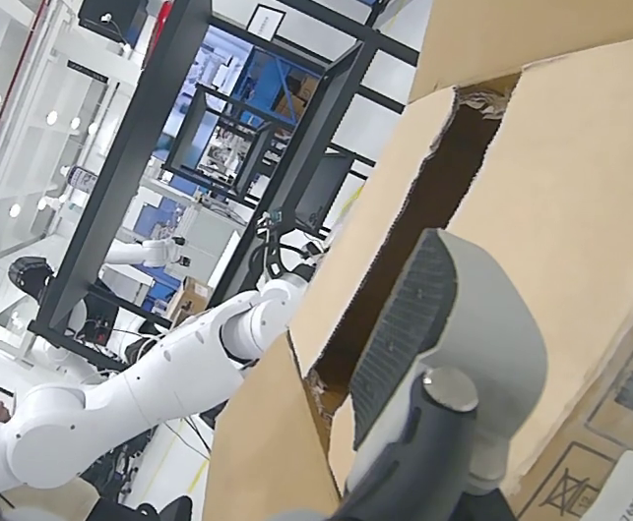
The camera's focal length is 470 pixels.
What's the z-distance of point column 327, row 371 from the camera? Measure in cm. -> 36.9
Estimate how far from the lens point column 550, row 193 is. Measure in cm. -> 22.2
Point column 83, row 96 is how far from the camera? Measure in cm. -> 547.4
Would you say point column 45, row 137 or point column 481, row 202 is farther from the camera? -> point column 45, row 137
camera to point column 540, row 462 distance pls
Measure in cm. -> 17.8
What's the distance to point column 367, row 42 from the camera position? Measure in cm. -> 85.9
